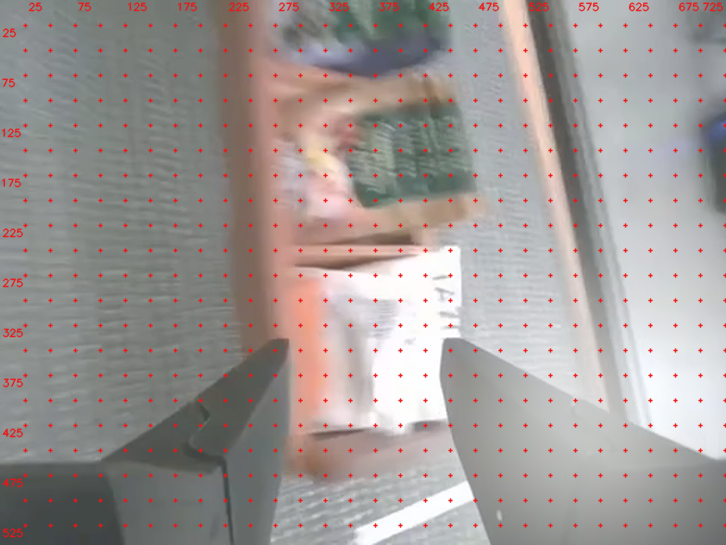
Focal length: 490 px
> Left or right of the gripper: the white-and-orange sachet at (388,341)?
right
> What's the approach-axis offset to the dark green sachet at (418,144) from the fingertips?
12.1 centimeters
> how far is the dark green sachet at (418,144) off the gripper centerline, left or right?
right by 2.9 centimeters
